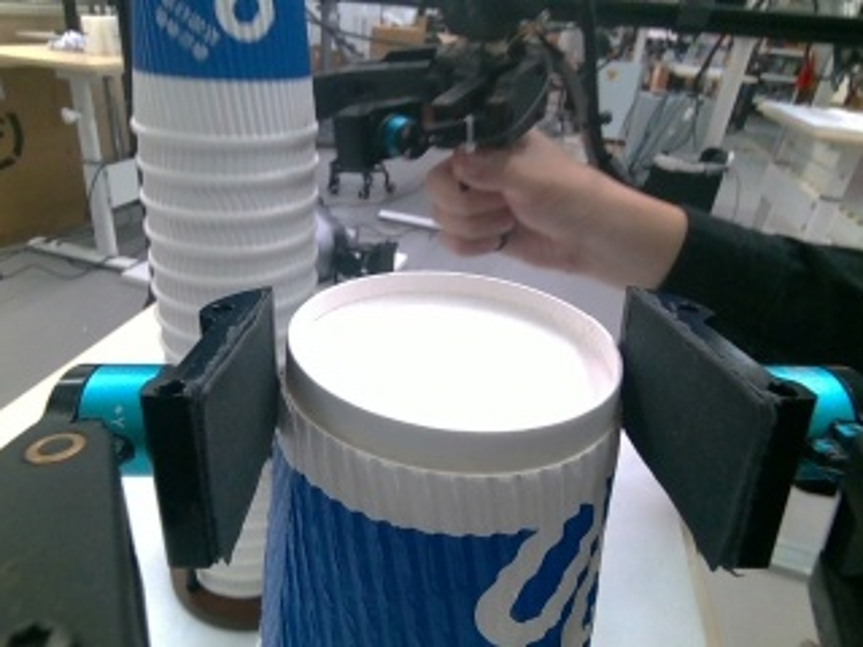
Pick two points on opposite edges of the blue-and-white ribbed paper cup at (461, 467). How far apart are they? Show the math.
Real size ≈ 5.3 cm
Endpoints: (276, 453), (610, 479)
Size in pixels = √((610 - 276)² + (479 - 453)²) = 335 px
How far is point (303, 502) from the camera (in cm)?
9.3
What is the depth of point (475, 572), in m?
0.084
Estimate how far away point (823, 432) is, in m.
0.078
